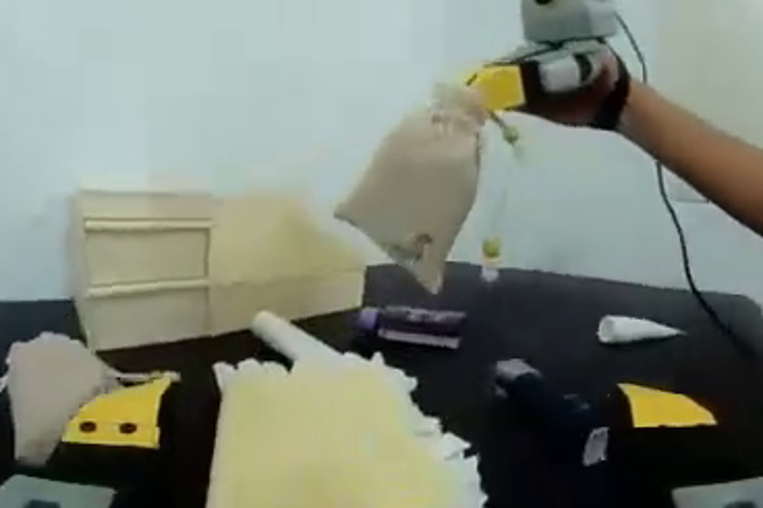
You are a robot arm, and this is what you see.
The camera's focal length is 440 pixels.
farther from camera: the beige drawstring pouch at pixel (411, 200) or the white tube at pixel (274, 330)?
the white tube
